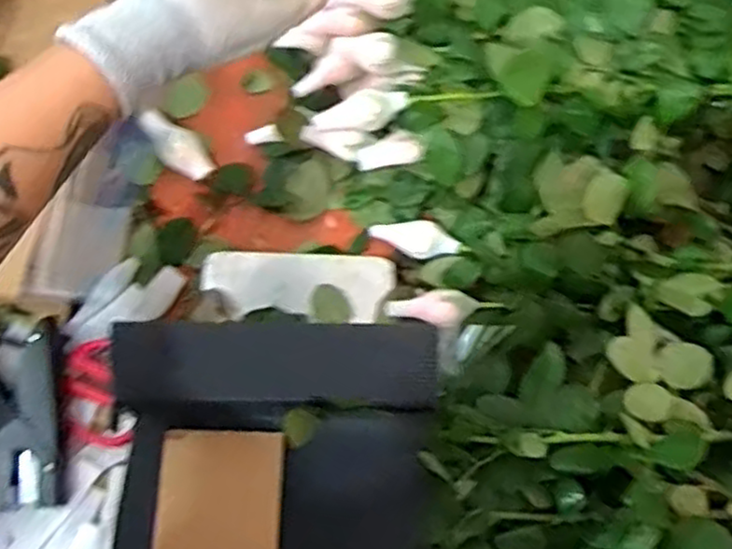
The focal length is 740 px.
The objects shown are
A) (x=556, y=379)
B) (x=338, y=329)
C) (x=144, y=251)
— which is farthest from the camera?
(x=144, y=251)

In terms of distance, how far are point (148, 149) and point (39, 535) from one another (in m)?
0.375

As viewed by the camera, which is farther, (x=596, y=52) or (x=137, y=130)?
(x=137, y=130)

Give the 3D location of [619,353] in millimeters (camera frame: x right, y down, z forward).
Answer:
(198, 62, 581)

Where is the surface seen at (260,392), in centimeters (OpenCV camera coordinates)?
(-6.9, 7.8, 48.3)

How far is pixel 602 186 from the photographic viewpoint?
58.9cm

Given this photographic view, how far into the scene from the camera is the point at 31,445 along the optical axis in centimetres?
60.3

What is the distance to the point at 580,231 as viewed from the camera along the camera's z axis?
629 millimetres

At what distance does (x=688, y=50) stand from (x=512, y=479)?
0.399 metres

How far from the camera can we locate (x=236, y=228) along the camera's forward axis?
722mm

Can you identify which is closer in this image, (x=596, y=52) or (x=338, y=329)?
(x=338, y=329)

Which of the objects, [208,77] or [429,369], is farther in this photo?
[208,77]

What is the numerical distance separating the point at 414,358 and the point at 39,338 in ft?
1.114

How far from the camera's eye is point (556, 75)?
0.611 metres

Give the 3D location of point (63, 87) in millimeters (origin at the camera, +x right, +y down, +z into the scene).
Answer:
(-148, -92, 356)

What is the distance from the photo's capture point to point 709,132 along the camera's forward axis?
665 millimetres

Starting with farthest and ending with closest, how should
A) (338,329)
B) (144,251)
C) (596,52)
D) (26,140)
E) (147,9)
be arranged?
(144,251)
(596,52)
(338,329)
(147,9)
(26,140)

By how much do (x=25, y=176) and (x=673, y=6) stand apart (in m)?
0.541

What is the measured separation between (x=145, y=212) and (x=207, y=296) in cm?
12.2

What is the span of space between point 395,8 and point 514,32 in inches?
4.19

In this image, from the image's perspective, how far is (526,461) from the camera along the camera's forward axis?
1.710ft

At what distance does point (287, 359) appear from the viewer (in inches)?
19.00

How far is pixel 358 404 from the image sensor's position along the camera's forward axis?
1.603 feet
